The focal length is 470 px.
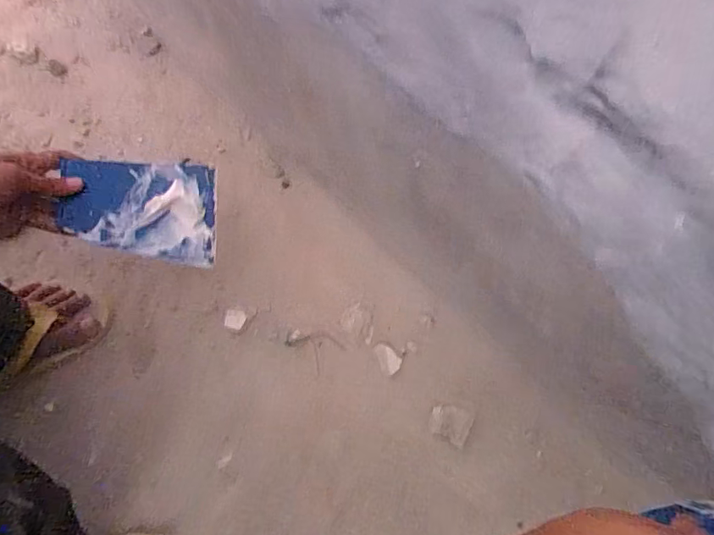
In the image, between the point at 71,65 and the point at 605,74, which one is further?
the point at 71,65

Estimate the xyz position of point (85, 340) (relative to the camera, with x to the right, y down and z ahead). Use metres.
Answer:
(-0.302, 0.081, 0.523)

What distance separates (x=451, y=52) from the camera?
27.6 cm

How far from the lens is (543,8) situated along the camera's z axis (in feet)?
0.70

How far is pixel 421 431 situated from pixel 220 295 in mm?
275

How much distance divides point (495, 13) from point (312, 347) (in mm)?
391

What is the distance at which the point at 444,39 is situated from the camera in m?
0.27

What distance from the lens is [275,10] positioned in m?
0.39

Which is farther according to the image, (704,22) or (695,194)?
(695,194)

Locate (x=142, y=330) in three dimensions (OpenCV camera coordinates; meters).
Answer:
(-0.248, 0.073, 0.547)

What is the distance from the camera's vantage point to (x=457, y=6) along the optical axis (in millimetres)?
250

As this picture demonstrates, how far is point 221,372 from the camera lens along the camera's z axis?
535 mm

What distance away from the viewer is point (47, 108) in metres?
0.66

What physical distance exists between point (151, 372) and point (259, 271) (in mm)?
165

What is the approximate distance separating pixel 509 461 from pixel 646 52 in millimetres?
424

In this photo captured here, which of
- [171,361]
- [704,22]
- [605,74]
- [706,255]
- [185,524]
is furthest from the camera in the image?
[171,361]

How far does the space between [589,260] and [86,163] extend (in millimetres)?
456

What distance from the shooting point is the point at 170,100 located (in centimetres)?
65.9

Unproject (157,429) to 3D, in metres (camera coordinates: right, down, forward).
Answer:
(-0.216, 0.175, 0.511)

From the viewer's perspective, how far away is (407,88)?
1.069ft

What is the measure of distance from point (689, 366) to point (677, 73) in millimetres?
197

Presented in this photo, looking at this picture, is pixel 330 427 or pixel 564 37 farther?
pixel 330 427

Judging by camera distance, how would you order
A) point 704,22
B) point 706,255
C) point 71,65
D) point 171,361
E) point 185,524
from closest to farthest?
point 704,22
point 706,255
point 185,524
point 171,361
point 71,65
